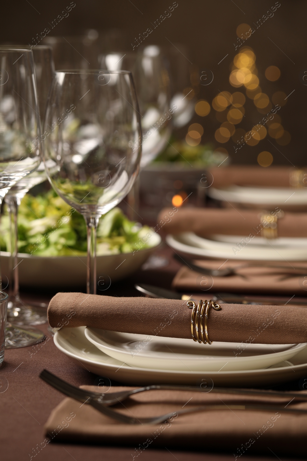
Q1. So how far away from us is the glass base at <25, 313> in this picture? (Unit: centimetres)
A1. 73.7 cm

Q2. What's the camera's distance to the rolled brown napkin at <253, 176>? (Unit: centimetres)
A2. 129.1 cm

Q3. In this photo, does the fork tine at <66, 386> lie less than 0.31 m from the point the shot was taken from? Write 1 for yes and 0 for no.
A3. 0

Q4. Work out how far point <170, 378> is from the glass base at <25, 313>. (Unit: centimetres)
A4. 21.1 cm

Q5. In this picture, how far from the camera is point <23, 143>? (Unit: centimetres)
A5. 65.5 cm

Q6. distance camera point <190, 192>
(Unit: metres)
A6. 1.106 m

